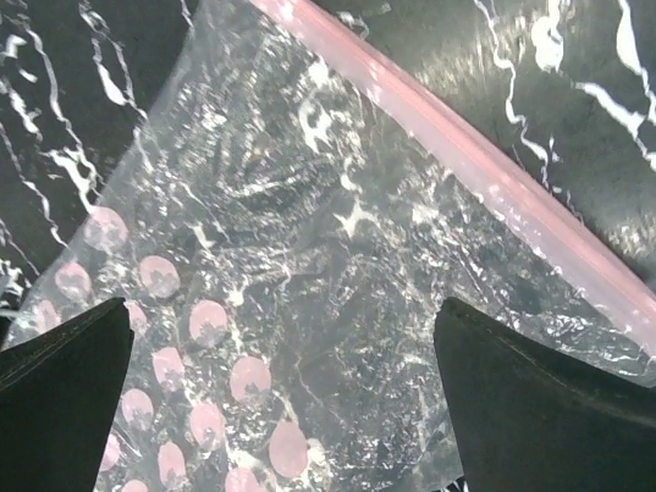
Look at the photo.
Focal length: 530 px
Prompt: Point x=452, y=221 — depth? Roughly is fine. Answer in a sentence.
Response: It's 252 millimeters away.

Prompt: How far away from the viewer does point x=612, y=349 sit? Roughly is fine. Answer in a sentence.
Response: The depth is 243 millimeters.

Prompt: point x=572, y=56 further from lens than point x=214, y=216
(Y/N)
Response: N.

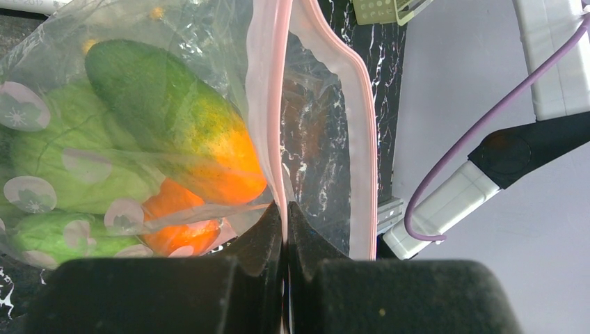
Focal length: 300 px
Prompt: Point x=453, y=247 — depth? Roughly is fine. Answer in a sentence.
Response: It's 738 millimeters away.

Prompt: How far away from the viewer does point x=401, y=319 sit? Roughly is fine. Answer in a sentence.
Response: The depth is 29 millimeters.

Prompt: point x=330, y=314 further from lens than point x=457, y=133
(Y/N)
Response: N.

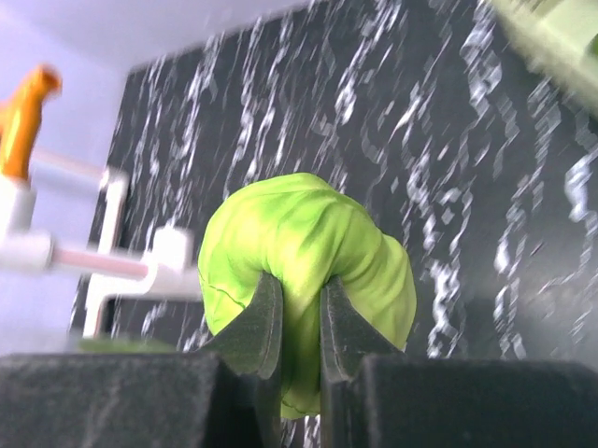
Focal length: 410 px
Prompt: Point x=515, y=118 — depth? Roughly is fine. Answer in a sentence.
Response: It's 376 millimeters away.

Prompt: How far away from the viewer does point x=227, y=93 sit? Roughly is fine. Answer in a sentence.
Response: The depth is 649 millimeters.

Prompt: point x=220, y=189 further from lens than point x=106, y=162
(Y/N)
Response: N.

